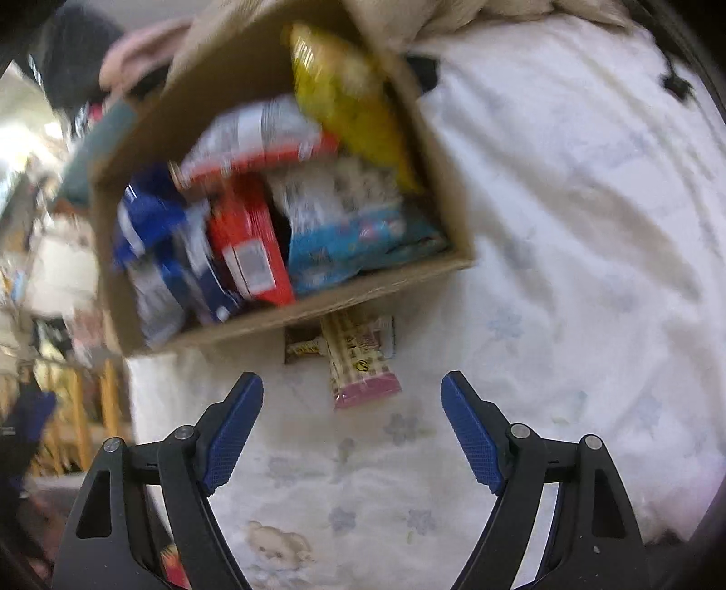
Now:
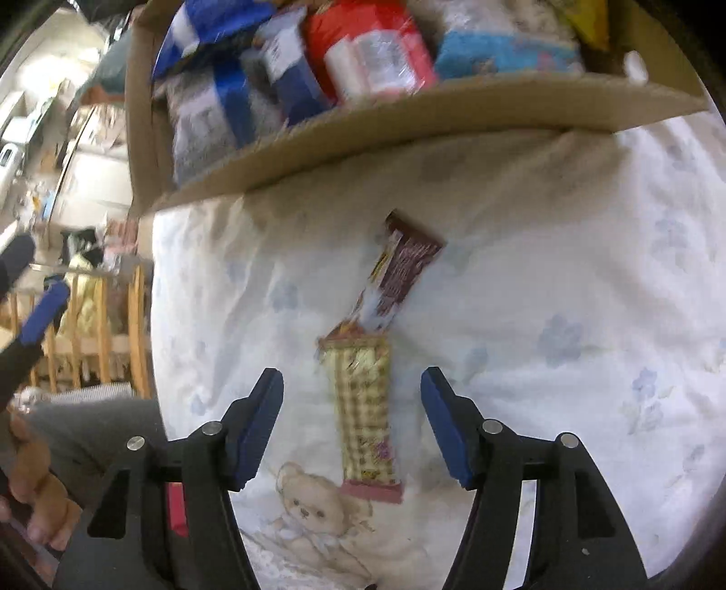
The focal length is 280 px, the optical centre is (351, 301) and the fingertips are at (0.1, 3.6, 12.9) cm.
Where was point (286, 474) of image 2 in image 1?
[251, 528]
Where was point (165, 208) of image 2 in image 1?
[142, 356]
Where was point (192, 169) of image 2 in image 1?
[155, 328]
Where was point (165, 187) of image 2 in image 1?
[138, 339]
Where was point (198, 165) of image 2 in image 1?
[159, 326]
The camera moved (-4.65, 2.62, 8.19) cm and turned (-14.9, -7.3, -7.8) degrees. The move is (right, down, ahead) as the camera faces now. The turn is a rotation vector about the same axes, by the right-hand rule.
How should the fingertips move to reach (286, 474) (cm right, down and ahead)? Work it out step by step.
Match in image 1: (251, 528)
Lens distortion: too large to triangulate
Depth by eye: about 16.5 cm
Right of the camera: about -4.6 cm
Down from the camera: about 12.1 cm
From the fingertips = (right, down, depth) - fingertips = (-4.6, 12.1, 16.5) - (0.1, 3.6, 12.9) = (-4.7, 8.5, 3.6) cm
Between the fingers? no
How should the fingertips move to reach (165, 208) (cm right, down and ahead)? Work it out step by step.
Match in image 1: (142, 356)
Lens distortion: too large to triangulate
Depth by eye: about 14.5 cm
Right of the camera: about -12.1 cm
Down from the camera: about -6.0 cm
From the fingertips = (right, down, depth) - fingertips = (-12.1, -6.0, 14.5) - (0.1, 3.6, 12.9) = (-12.2, -9.6, 1.6) cm
Between the fingers? no
